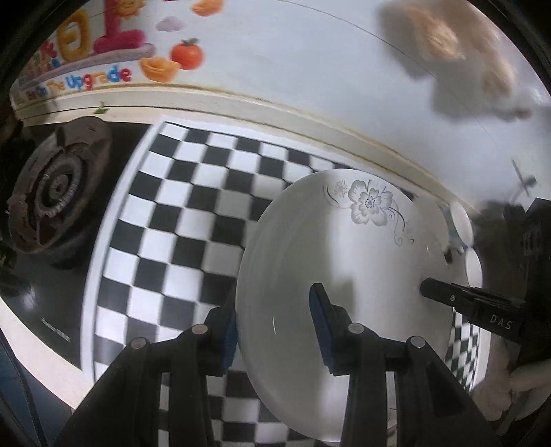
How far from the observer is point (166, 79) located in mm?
267

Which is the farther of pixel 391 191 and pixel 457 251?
pixel 457 251

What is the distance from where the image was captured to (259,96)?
1.020ft

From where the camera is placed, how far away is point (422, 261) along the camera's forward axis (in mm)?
164

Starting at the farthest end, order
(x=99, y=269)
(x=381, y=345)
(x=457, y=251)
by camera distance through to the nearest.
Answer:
1. (x=457, y=251)
2. (x=99, y=269)
3. (x=381, y=345)

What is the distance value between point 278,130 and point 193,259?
0.271 m

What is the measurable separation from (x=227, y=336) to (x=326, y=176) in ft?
0.393

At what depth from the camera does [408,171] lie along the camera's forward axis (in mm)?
398

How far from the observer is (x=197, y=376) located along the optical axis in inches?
2.04

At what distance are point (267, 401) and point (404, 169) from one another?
1.601ft

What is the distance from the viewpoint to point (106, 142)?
203 millimetres

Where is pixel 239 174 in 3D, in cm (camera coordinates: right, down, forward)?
(-5.5, -8.9, 30.2)

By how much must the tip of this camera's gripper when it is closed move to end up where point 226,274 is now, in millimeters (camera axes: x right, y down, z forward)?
(-61, 15, 119)

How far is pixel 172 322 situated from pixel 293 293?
17.4 centimetres

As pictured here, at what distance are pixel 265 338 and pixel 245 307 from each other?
0.022 m

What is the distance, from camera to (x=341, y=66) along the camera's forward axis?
0.759 ft

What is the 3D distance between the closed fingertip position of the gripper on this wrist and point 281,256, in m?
0.025

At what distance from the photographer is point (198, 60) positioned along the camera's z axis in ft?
0.783

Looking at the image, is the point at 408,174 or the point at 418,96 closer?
the point at 418,96

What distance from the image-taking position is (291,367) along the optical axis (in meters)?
0.103

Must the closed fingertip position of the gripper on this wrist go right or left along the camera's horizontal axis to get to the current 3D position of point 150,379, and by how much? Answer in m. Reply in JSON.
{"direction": "left", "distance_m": 0.044}

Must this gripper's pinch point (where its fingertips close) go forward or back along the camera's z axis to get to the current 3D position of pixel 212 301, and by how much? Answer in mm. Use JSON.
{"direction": "forward", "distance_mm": 103}

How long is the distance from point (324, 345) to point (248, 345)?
3.6 cm

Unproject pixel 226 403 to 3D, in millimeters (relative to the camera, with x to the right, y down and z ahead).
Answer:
(-61, 209, 190)

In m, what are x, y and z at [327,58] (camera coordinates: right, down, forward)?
(0.075, -0.259, 0.224)

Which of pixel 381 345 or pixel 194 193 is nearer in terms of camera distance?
pixel 381 345

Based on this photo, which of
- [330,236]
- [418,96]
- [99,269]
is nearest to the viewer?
[330,236]
